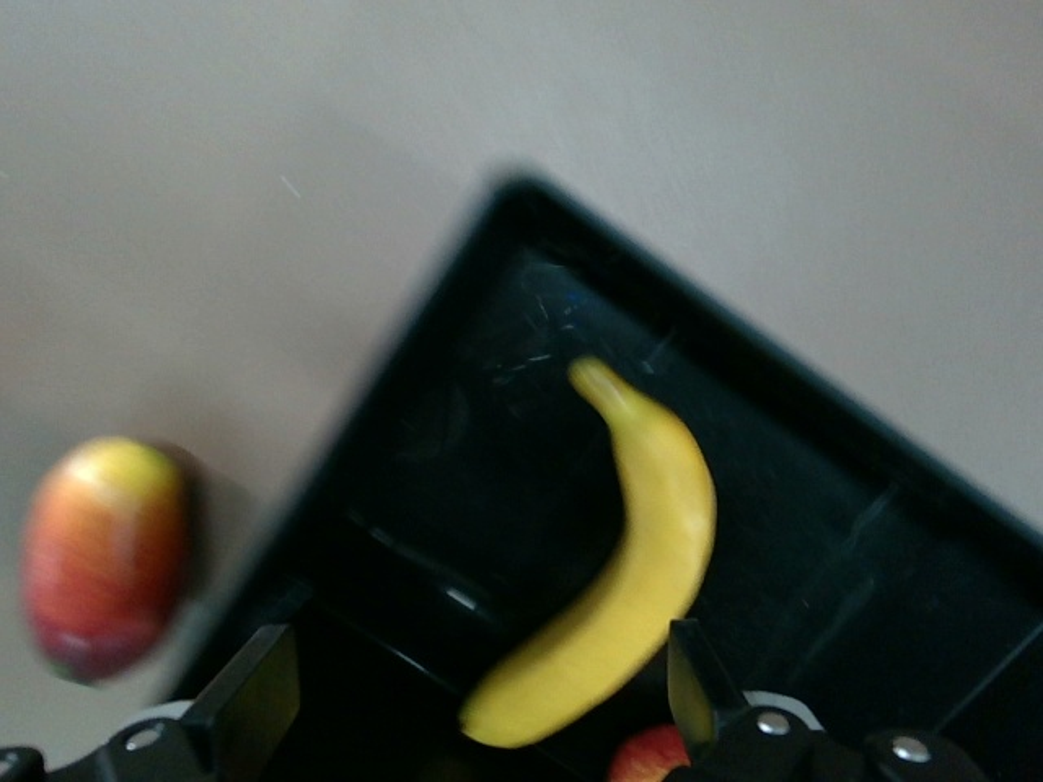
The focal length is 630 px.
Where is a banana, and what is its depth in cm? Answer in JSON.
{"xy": [628, 571], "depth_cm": 27.5}
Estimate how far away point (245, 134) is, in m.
0.286
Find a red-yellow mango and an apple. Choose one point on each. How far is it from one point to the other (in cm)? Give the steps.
Red-yellow mango: at (100, 556), depth ~ 28.1 cm
Apple: at (652, 756), depth ~ 30.6 cm
Gap in the image plane ~ 27.4 cm
Depth gap = 30.6 - 28.1 = 2.5 cm
Total distance = sqrt(gap in the image plane**2 + depth gap**2) = sqrt(27.4**2 + 2.5**2) = 27.5 cm
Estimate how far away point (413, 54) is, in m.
0.274
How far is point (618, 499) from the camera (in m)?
0.304
